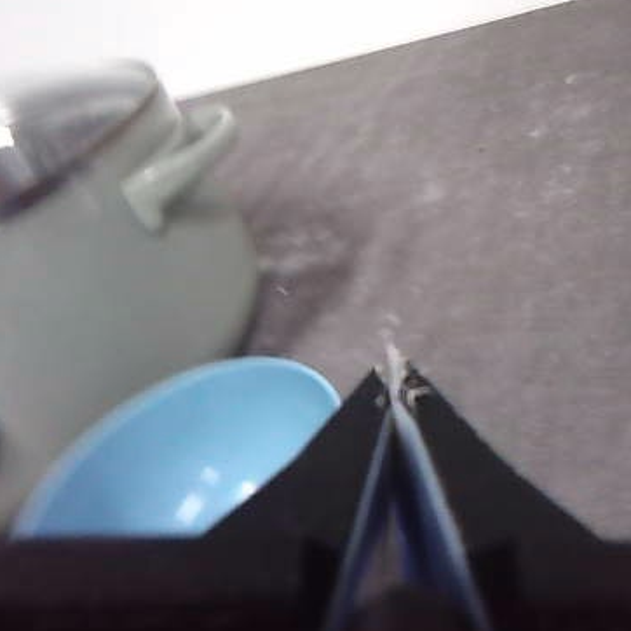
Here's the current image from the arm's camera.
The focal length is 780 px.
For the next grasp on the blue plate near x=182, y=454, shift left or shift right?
Left, no doubt.
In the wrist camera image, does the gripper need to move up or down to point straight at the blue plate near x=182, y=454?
Go down.
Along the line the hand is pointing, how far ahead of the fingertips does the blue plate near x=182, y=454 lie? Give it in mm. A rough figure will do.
Still 142 mm.
